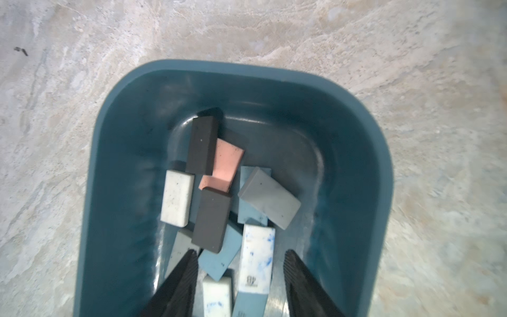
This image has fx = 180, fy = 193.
How much length does the black eraser seen at (204,145) have, in metres? 0.05 m
For the log: distance between the pink eraser seen at (228,162) and the grey eraser seen at (268,204), in metres? 0.05 m
